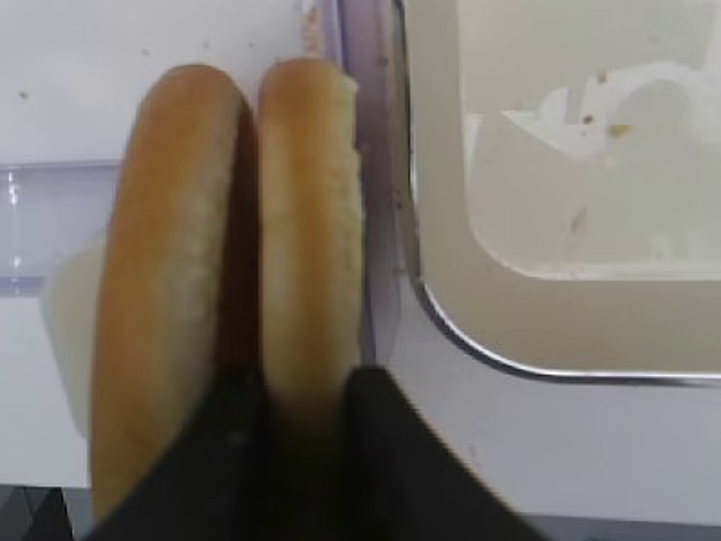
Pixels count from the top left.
(1) what depth is the tray at (658, 107) at
[inches]
Solution: 7.1 inches
(2) What's the depth of the spot at pixel (716, 529) in this frame, in inches?
Solution: 9.1 inches
(3) Does the spot at pixel (405, 525) appear deeper in the image than the spot at pixel (383, 266)?
Solution: no
(4) Is the spot at pixel (512, 451) farther from the camera than the spot at pixel (591, 342)?
Solution: yes
(5) Please determine how far apart the tray at (658, 107) and the spot at pixel (591, 342) are. [inches]
Solution: 1.9 inches
(6) In the actual world, the spot at pixel (716, 529) is how far from the spot at pixel (383, 266), in inches?
Solution: 4.2 inches
